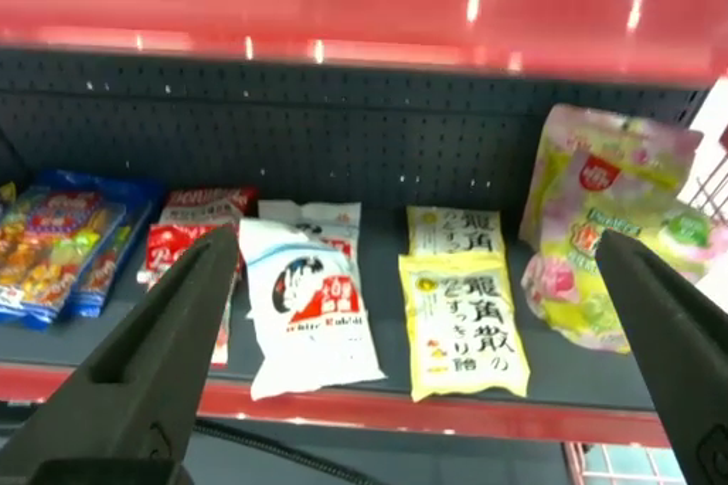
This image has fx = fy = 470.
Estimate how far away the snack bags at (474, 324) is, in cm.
54.0
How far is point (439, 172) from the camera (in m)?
0.63
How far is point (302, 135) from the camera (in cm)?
59.4
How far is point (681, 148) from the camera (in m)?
0.52
